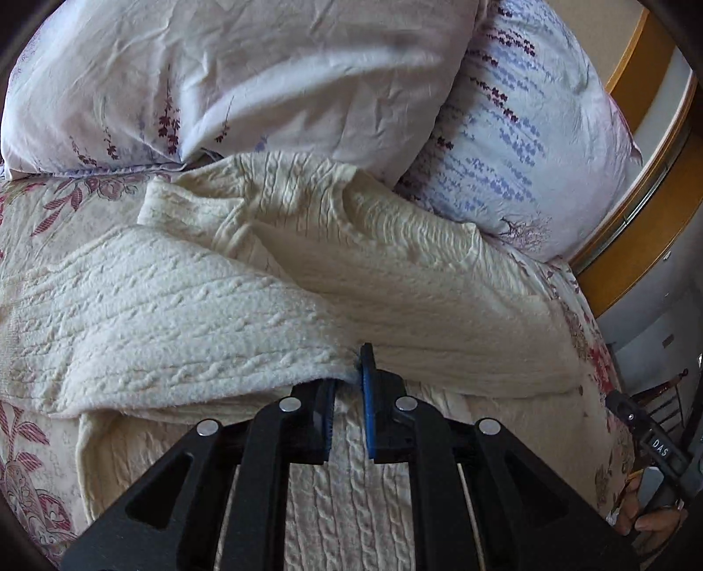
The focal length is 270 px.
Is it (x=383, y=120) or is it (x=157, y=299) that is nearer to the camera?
(x=157, y=299)

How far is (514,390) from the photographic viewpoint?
19.4 cm

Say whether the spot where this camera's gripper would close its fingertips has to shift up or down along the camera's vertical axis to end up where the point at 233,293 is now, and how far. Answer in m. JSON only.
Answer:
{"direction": "up", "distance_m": 0.032}

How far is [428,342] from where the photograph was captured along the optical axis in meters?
0.189

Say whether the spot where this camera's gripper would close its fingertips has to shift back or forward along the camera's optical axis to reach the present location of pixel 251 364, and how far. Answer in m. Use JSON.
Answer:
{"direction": "back", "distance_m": 0.038}

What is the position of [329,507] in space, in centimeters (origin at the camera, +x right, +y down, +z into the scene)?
(-1.0, 10.6, 9.7)

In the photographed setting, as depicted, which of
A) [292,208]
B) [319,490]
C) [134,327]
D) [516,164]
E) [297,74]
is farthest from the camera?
[516,164]

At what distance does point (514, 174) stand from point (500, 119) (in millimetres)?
71

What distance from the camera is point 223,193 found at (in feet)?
0.615

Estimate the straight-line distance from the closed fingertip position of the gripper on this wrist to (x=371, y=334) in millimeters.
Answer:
46

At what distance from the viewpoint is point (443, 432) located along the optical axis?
63 millimetres

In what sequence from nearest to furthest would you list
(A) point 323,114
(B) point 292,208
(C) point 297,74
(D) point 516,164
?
(C) point 297,74, (A) point 323,114, (B) point 292,208, (D) point 516,164

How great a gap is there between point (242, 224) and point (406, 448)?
0.494 ft

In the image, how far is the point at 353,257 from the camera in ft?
0.712

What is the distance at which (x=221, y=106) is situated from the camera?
145 millimetres

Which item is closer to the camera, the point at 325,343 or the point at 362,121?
the point at 325,343

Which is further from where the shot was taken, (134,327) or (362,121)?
(362,121)

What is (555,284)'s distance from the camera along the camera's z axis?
0.411m

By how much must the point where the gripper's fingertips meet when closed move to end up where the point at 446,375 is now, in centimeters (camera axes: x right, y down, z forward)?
(6.8, 2.8, 4.6)

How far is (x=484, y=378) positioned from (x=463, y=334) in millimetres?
43

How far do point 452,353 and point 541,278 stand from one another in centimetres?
31.5

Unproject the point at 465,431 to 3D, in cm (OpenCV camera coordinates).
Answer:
(3.5, 4.4, 6.8)

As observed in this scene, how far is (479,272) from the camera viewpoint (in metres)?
0.291

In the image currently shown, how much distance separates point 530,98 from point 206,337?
0.362 metres

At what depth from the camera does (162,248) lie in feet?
0.334

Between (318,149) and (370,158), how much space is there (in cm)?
4.6

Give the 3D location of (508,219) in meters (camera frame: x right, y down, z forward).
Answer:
(0.217, -0.092, 0.318)
